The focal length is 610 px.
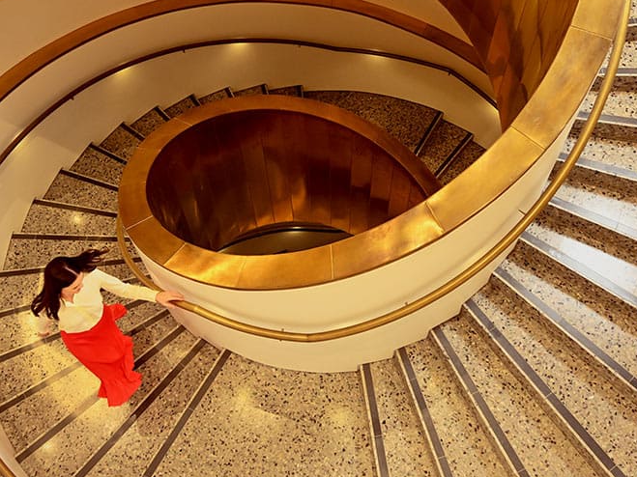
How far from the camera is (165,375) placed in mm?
3873

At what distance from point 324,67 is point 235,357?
3.52m

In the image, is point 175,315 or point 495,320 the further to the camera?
point 175,315

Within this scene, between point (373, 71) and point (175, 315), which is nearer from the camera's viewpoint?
point (175, 315)

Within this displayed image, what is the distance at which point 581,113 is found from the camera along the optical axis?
10.7ft

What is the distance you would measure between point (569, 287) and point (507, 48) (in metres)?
1.61

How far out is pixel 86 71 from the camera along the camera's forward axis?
5263 mm

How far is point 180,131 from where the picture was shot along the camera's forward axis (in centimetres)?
460

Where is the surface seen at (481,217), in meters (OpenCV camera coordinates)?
(0.69, -0.09, 2.50)

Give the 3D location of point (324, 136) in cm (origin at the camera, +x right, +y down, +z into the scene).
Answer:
(7, -95, 560)

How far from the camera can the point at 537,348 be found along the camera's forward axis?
3061mm

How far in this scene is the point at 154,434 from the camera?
11.8ft

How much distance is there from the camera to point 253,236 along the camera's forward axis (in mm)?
7201

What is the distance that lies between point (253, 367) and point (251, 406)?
0.85 feet

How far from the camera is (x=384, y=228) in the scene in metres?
2.56

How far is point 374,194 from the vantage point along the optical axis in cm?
605

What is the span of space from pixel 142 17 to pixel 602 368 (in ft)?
14.6

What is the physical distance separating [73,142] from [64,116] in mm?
308

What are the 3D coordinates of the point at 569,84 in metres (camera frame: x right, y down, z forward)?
(1.00, -0.62, 2.28)

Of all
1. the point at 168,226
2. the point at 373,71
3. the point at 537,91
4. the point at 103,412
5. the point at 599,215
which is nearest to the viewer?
the point at 537,91

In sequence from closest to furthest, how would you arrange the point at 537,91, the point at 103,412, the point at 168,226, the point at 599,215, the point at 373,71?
the point at 537,91 → the point at 599,215 → the point at 103,412 → the point at 168,226 → the point at 373,71

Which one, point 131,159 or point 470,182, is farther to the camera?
point 131,159

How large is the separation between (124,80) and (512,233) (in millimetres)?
4195
